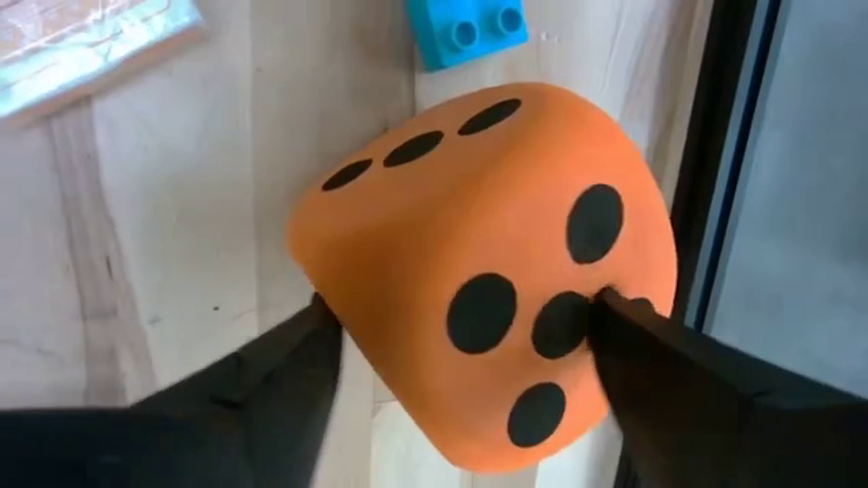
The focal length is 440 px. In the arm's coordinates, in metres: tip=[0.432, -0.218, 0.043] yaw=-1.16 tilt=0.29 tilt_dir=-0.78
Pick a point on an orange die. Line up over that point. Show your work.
Orange die: at (495, 265)
Spot straight below the gripper: (474, 316)
Gap right in the picture ≈ -0.004 m
Gap up in the picture ≈ 0.020 m
Picture right, in the arm's axes = (cos(yaw), sin(yaw)) = (cos(-1.16), sin(-1.16)) = (0.399, -0.917)
Picture up, in the arm's axes = (-sin(yaw), cos(yaw)) = (0.917, 0.399)
Move = gap right × picture right + gap up × picture up = -0.004 × (0.399, -0.917) + 0.020 × (0.917, 0.399) = (0.017, 0.012) m
Target = tip + move = (0.432, -0.218) + (0.017, 0.012) = (0.449, -0.206) m
Distance to move = √(0.017² + 0.012²) = 0.021 m
Lined up before the move (within 0.02 m)? 0.021 ≥ 0.02, so no
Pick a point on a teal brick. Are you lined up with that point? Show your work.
Teal brick: at (465, 30)
Spot straight below the gripper: (474, 316)
Gap right in the picture ≈ 0.007 m (measured in the arm's xy plane; from this camera angle, the point appears left of the landing spot)
Gap up in the picture ≈ 0.071 m
Picture right, in the arm's axes = (cos(yaw), sin(yaw)) = (cos(-1.16), sin(-1.16)) = (0.399, -0.917)
Picture up, in the arm's axes = (-sin(yaw), cos(yaw)) = (0.917, 0.399)
Move = gap right × picture right + gap up × picture up = 0.007 × (0.399, -0.917) + 0.071 × (0.917, 0.399) = (0.068, 0.022) m
Target = tip + move = (0.432, -0.218) + (0.068, 0.022) = (0.500, -0.196) m
Distance to move = √(0.068² + 0.022²) = 0.071 m
Lined up (within 0.02 m)? 0.071 ≥ 0.02, so no
